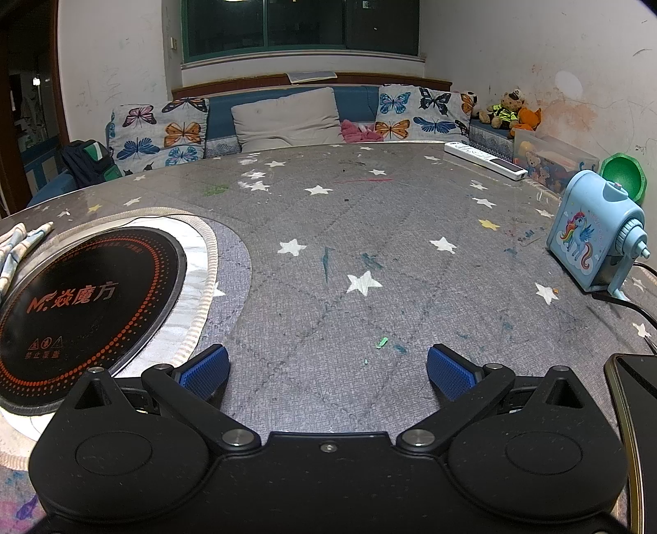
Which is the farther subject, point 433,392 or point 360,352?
point 360,352

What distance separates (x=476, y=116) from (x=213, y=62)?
191.5cm

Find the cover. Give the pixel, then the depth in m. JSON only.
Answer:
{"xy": [361, 284], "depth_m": 0.207}

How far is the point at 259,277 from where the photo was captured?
8.41 inches

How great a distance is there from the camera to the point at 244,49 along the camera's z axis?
6.323 ft

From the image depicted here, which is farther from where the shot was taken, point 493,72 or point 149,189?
point 493,72

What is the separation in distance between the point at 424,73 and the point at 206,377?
2.96 meters

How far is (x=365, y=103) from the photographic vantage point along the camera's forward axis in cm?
169.1

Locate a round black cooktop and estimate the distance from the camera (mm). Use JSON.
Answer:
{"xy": [86, 312], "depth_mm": 183}

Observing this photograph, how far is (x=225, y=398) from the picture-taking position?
0.13 m

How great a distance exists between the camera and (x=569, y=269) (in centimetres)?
20.7

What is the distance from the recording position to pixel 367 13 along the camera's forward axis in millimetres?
1918

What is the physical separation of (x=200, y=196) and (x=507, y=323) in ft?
1.12

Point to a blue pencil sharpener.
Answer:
(596, 242)

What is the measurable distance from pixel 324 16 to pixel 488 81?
1.46m

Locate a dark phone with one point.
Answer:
[637, 394]

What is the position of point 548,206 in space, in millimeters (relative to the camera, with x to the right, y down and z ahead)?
(295, -95, 334)

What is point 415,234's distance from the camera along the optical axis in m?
0.26

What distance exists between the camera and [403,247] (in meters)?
0.24

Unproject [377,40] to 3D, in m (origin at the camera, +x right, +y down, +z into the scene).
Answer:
(0.404, -2.062, 2.097)

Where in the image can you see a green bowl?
(624,177)

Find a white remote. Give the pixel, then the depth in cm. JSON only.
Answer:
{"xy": [485, 164], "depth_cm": 43.6}

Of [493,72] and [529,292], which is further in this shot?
[493,72]
